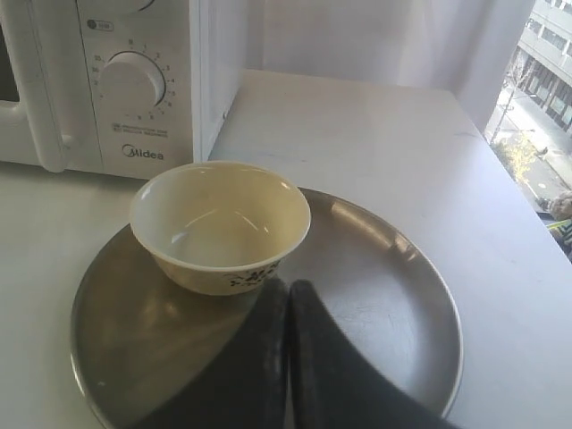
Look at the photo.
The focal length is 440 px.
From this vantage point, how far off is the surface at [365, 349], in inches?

Estimated at 11.2 in.

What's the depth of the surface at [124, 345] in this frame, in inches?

Approximately 10.6 in.

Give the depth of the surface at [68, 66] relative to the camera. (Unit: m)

Looks like 0.332 m.

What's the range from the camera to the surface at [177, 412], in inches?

Close to 2.4 in.

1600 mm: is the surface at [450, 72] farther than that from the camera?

Nope.

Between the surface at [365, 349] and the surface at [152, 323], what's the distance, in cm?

approx 13.8 cm

